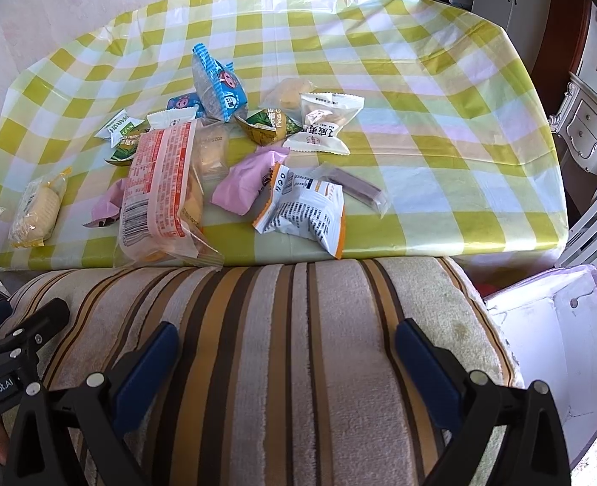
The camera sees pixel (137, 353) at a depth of 2.9 in.
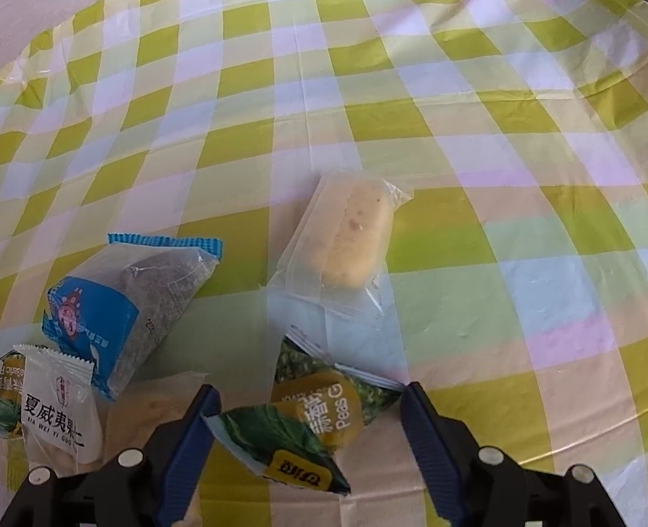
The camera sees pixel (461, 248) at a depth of 6.3 in.
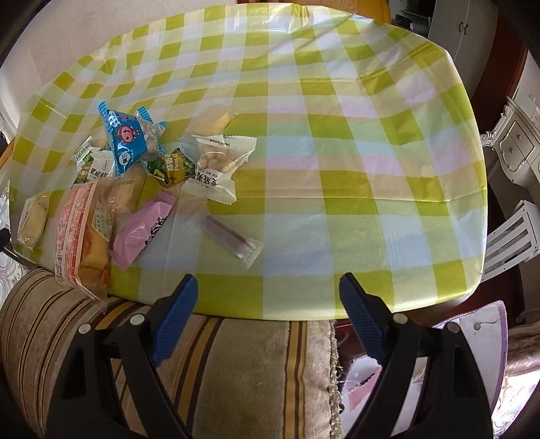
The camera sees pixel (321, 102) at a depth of 10.9 in.
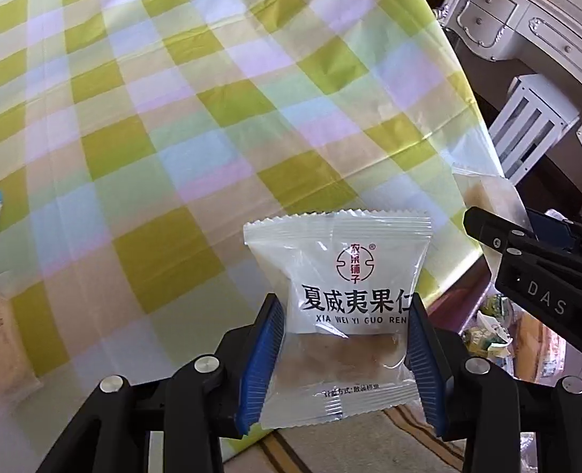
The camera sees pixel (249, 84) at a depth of 11.5 in.
